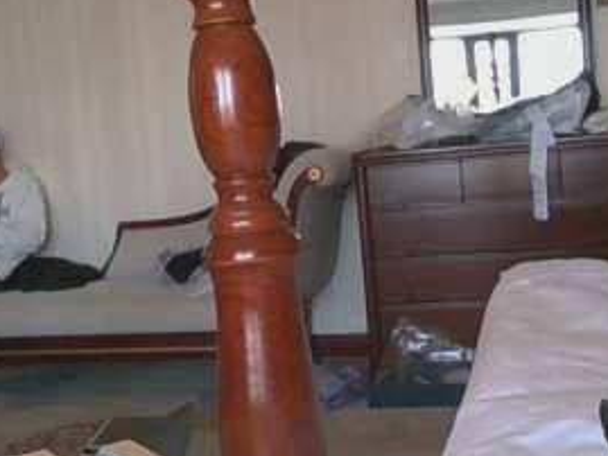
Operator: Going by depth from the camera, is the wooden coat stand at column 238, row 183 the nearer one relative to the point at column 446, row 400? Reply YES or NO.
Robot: YES
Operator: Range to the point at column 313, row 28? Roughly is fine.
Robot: 385 cm
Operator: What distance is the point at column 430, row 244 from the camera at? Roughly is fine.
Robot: 334 cm
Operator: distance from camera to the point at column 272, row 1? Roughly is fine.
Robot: 389 cm
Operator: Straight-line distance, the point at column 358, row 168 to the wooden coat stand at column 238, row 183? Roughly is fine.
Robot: 261 cm
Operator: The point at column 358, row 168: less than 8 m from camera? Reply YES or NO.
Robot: YES
